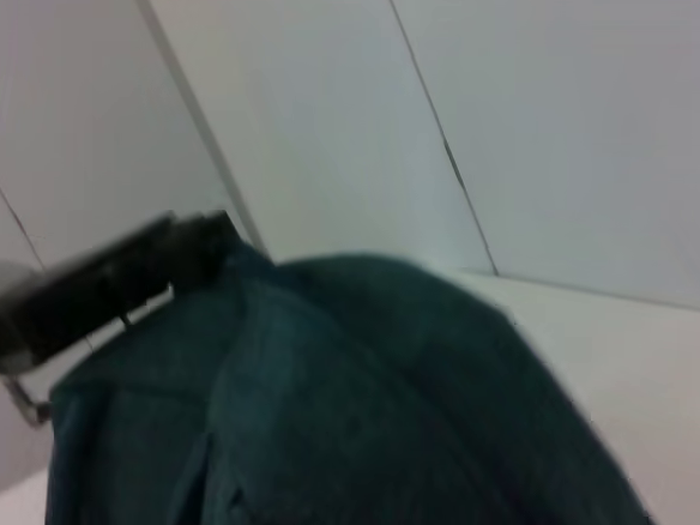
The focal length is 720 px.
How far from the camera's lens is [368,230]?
88.1cm

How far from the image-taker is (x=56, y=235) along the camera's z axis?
4.240 feet

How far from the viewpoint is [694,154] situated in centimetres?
42.8

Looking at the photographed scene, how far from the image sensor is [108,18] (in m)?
1.25

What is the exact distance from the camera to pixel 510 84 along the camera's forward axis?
1.770ft

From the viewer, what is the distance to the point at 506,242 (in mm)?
636

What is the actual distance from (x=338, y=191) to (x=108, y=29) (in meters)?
0.61

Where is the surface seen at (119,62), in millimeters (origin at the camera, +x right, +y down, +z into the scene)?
(-396, -343, 1272)

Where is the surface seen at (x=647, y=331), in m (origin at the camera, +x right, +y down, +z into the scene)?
(0.201, 0.047, 0.488)

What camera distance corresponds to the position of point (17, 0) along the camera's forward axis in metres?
1.21

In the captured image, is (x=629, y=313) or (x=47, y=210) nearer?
(x=629, y=313)

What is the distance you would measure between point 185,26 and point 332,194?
40.9 cm

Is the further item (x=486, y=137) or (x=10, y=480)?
(x=10, y=480)

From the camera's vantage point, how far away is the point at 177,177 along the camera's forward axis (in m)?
1.34

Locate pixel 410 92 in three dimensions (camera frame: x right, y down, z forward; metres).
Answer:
(0.055, -0.154, 0.661)

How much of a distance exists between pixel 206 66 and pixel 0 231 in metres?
0.47

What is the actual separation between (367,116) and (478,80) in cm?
20.2

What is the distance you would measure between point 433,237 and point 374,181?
105mm

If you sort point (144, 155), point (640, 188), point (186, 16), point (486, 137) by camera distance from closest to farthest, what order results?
point (640, 188) → point (486, 137) → point (186, 16) → point (144, 155)

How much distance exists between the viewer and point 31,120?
1.25 metres

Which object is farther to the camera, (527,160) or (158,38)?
(158,38)

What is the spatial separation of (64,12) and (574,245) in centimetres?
101.5

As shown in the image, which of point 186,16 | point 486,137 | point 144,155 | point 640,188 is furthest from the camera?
point 144,155
